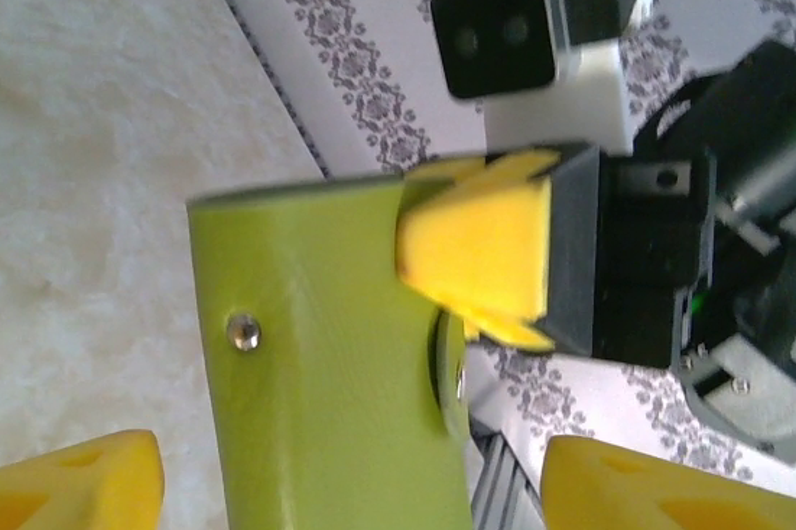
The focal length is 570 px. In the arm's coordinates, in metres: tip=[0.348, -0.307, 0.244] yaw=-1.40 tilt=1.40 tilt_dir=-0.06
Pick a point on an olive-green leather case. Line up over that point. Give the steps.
Olive-green leather case: at (343, 459)
Going straight down, the gripper lands at: (283, 487)
Gap right in the image ≈ 0.013 m
Gap up in the image ≈ 0.009 m
Image right, in the arm's axes = (cos(yaw), sin(yaw)) = (cos(-1.40), sin(-1.40)) = (0.170, -0.985)
Image up, in the arm's axes = (-sin(yaw), cos(yaw)) = (0.985, 0.170)
Move = gap right × image right + gap up × image up = 0.013 × (0.170, -0.985) + 0.009 × (0.985, 0.170) = (0.011, -0.011) m
Target = tip + move = (0.348, -0.307) + (0.011, -0.011) = (0.359, -0.318) m
Length of the move = √(0.011² + (-0.011)²) = 0.016 m
Lined up to begin with (within 0.02 m)? 0.016 < 0.02, so yes
